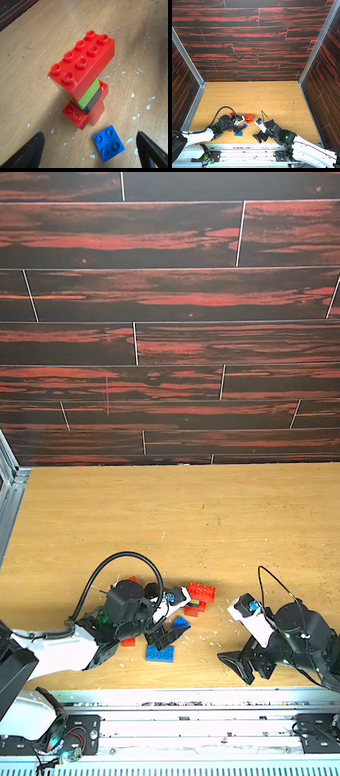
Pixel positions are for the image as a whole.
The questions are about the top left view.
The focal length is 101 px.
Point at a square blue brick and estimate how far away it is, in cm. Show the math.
Location: (108, 143)
Edges: (98, 149), (119, 138)
Apparent size = √((119 - 98)² + (149 - 138)²) = 24 px
True size ≈ 3.2 cm
Depth = focal length · true size / apparent size = 101 · 3.2 / 24 = 13.5 cm
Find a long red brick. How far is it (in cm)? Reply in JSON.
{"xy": [80, 55], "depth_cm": 9.0}
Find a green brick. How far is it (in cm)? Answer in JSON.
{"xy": [89, 94], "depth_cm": 10.0}
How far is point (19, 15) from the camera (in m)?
0.495
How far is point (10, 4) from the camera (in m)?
0.451
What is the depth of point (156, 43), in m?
0.236
